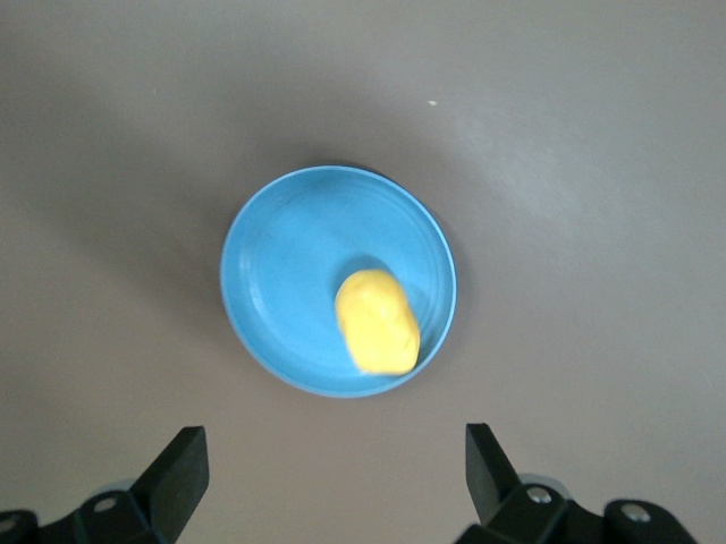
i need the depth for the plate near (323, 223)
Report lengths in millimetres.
371 mm.
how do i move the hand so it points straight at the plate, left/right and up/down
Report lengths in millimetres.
23 mm to the left and 77 mm up.
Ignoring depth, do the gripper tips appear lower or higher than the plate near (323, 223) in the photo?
Lower.
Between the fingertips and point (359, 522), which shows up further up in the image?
The fingertips.
